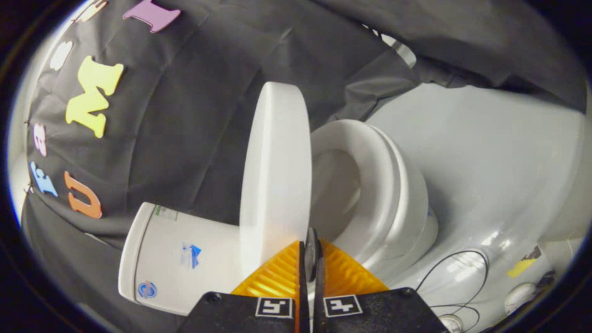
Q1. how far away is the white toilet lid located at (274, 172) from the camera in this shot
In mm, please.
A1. 132 mm.

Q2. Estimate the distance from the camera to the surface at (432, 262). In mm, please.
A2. 377 mm.

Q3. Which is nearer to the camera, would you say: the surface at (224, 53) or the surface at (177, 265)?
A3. The surface at (177, 265).

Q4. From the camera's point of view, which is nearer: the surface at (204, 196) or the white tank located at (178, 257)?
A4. The white tank located at (178, 257).

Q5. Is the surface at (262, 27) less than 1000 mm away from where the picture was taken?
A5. Yes.

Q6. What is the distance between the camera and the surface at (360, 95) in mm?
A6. 770 mm.

